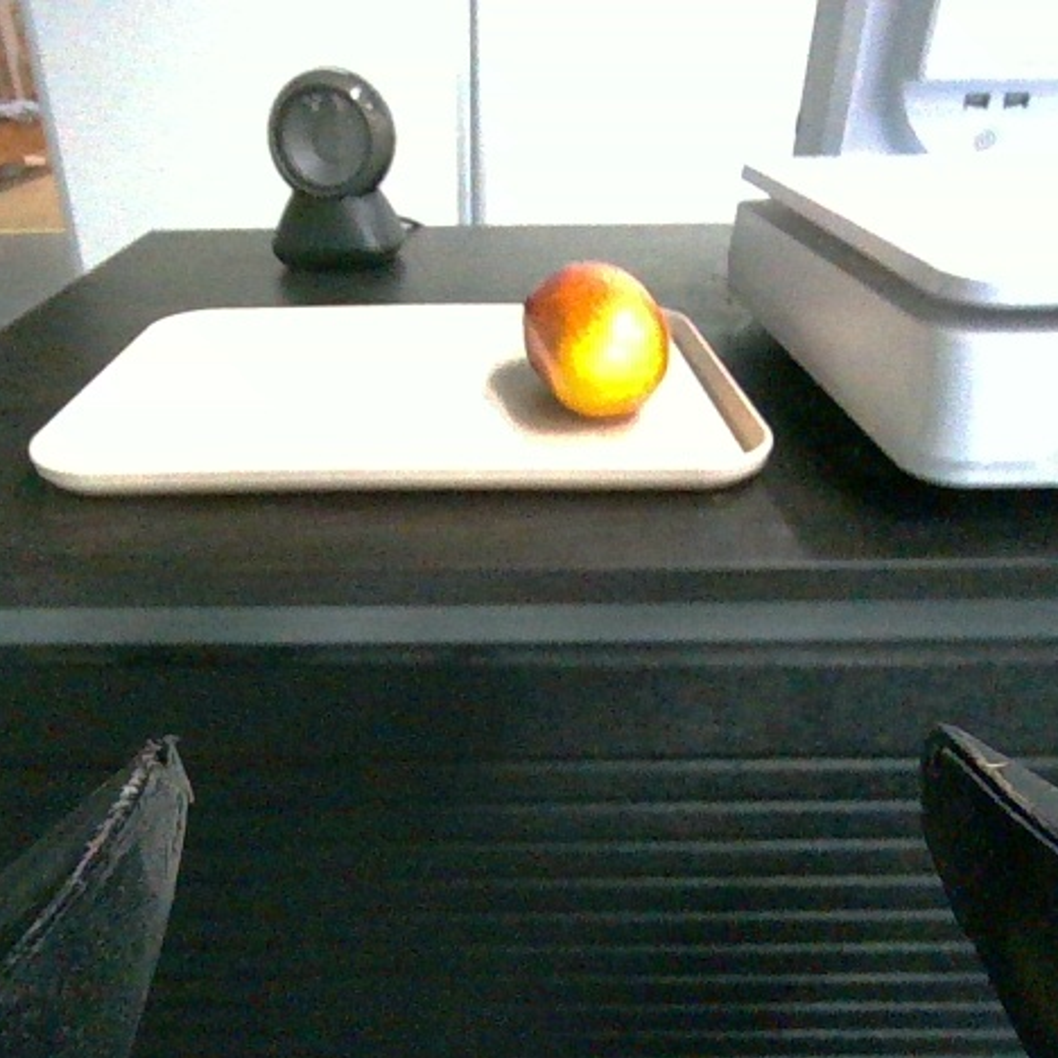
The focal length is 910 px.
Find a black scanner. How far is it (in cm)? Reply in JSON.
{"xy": [333, 172], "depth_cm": 67.1}
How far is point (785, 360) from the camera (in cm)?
48.0
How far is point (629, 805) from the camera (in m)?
0.354
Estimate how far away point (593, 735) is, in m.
0.339
